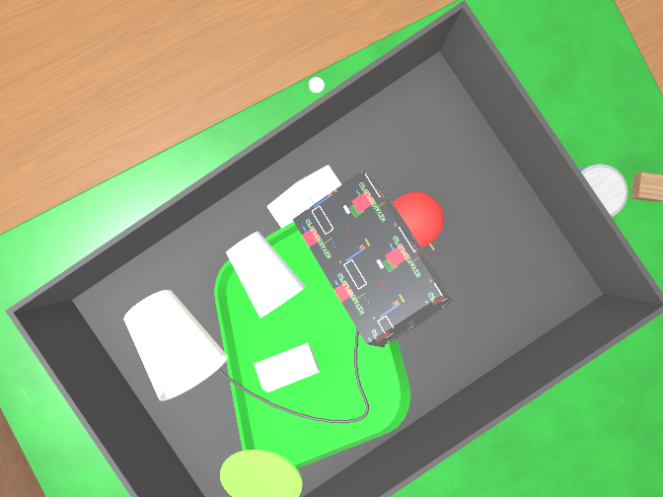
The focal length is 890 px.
The distance separating point (467,184) and the block at (648,186) is roughly 23.1 cm.
Seen from the camera, the cup at (263,273) lies at a depth of 104.2 cm.
The estimated depth of the block at (648,186) from the camera is 115.2 cm.
The z-distance from the camera to point (430,323) is 118.4 cm.
Looking at point (503,93) and point (467,184), what sits nearer the lens is point (503,93).
Measured in 3D, the distance from point (476,256) to the cup at (263,273) is 30.5 cm.
Measured in 3D, the distance from point (430,323) to point (250,485) is 31.7 cm.
Point (250,485) sits 105.6 cm from the camera.
